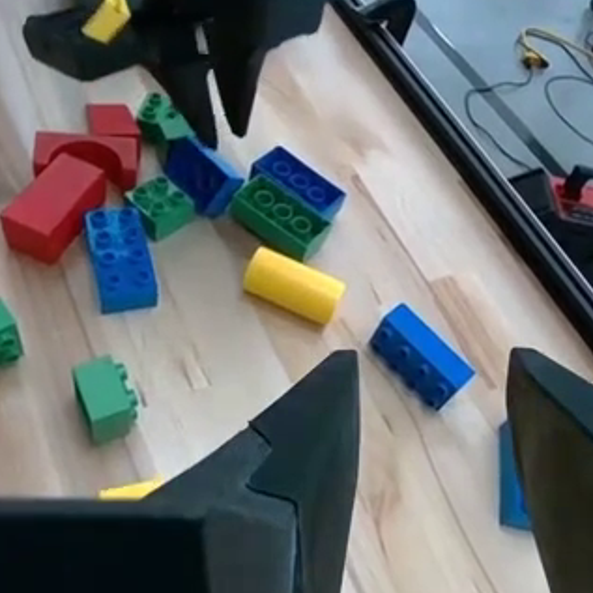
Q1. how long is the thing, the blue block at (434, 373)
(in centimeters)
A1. 6.1cm.

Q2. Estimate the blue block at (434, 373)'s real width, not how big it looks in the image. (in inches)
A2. 1.4in.

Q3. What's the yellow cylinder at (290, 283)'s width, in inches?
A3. 1.2in.

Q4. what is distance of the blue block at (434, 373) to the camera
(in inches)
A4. 14.6in.

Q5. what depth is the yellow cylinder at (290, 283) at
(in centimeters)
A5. 38.1cm.

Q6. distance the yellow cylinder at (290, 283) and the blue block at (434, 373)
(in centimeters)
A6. 10.5cm.

